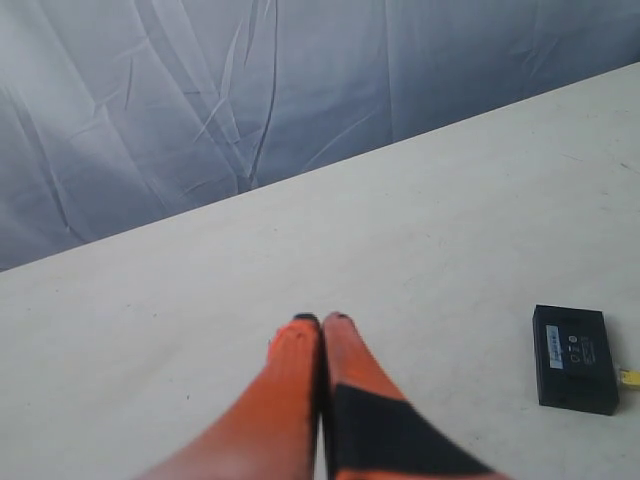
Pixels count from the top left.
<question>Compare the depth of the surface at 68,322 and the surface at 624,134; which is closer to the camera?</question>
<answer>surface at 68,322</answer>
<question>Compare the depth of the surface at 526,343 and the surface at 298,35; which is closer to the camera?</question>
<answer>surface at 526,343</answer>
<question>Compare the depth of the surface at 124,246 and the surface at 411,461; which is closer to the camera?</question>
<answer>surface at 411,461</answer>
